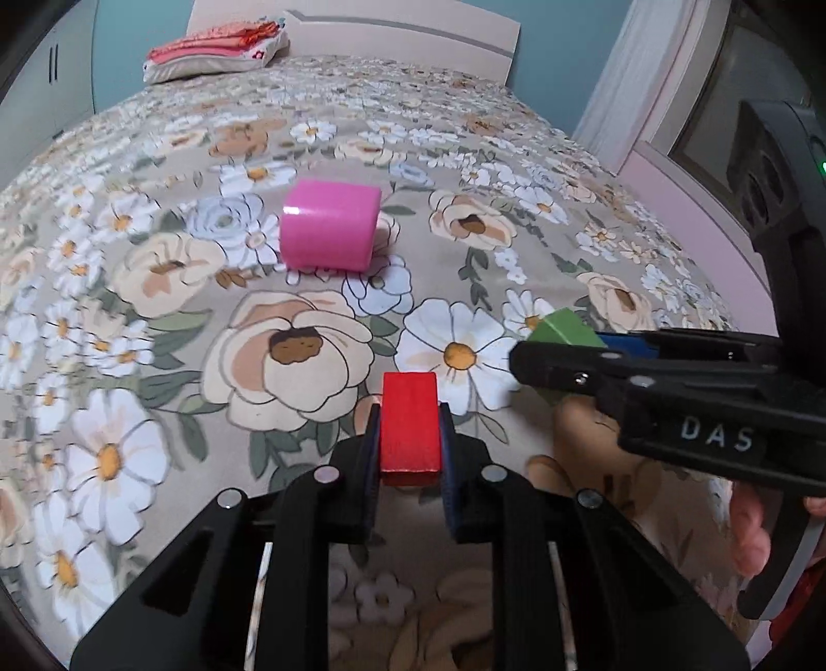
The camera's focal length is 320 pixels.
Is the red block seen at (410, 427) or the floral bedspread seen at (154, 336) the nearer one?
The red block

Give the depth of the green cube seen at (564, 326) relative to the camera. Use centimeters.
12.1 cm

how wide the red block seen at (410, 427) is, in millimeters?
20 mm

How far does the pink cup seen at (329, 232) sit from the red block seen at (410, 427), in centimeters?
11.6 cm

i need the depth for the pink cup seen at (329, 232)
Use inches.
6.5 in

